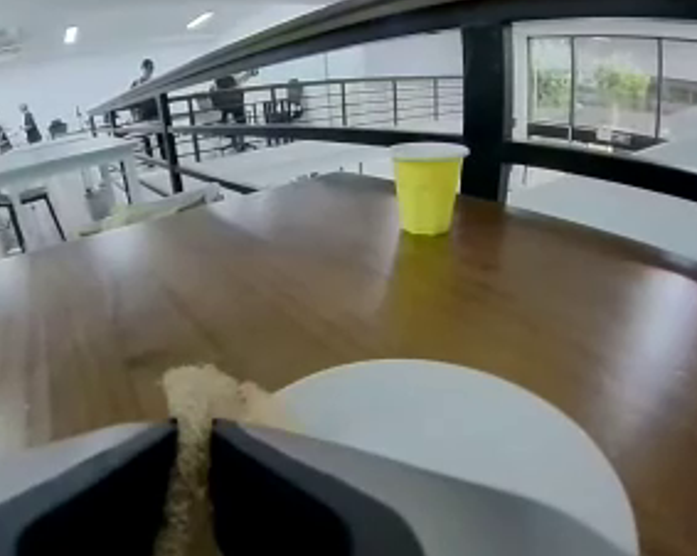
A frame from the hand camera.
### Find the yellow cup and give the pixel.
[427, 190]

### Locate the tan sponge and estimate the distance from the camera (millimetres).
[193, 412], 109mm

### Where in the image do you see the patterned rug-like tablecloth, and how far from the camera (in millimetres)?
No patterned rug-like tablecloth in view, so I can't say.

